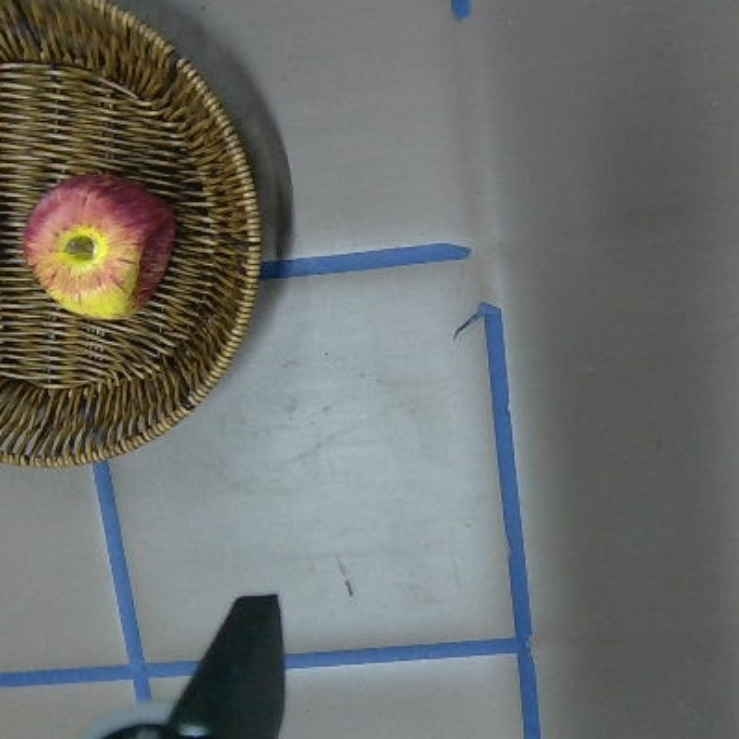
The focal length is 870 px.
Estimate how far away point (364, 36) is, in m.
0.453
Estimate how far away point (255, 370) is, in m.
0.495
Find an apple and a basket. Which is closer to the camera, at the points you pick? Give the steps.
Apple: at (99, 240), depth ≈ 41.5 cm
Basket: at (2, 86), depth ≈ 46.4 cm
Compare the depths: 41.5 < 46.4
Closer to the camera: apple
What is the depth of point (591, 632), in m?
0.523
